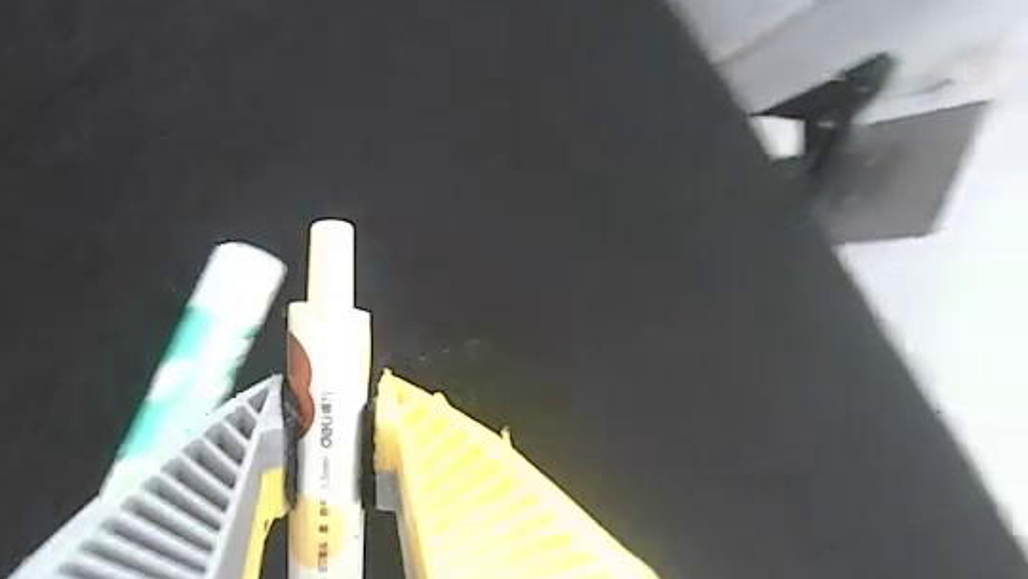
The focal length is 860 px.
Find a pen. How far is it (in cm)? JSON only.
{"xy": [330, 374], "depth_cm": 13.3}
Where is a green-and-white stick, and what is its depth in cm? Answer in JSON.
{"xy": [200, 347], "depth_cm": 25.9}
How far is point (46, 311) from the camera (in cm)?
24.7
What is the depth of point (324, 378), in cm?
13.3
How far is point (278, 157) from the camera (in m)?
0.287
